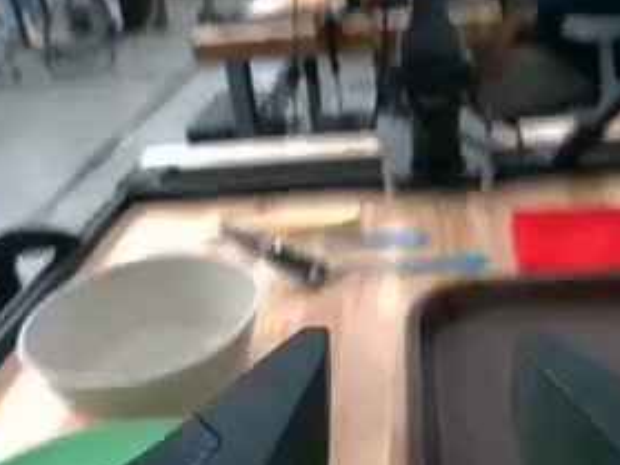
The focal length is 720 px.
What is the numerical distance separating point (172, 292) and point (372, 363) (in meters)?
0.176

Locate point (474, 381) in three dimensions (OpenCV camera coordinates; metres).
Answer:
(0.117, 0.105, 0.501)

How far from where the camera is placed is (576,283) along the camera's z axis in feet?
1.881

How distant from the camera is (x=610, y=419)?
7.4 centimetres

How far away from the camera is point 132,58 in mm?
5428

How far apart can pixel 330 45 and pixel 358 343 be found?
1.390m

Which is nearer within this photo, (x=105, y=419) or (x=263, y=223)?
(x=105, y=419)

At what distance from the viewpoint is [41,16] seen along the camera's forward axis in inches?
207.45

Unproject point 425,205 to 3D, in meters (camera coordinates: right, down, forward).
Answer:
(0.127, -0.029, 0.781)

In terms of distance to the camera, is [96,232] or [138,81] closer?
[96,232]

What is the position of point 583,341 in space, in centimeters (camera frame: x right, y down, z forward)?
(20.6, 8.2, 52.7)

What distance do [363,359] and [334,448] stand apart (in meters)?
0.096

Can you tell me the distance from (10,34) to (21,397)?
17.581 feet

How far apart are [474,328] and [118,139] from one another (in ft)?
12.368

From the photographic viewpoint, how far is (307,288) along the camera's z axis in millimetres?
659

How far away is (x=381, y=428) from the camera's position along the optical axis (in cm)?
47.5

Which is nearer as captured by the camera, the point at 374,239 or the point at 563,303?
the point at 563,303

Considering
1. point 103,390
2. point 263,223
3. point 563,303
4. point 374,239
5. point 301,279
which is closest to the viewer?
point 103,390

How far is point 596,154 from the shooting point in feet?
2.671

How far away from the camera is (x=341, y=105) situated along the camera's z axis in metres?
2.274

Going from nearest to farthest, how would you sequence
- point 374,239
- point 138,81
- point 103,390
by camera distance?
1. point 103,390
2. point 374,239
3. point 138,81

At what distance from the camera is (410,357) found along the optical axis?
503mm

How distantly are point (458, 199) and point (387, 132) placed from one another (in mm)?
117
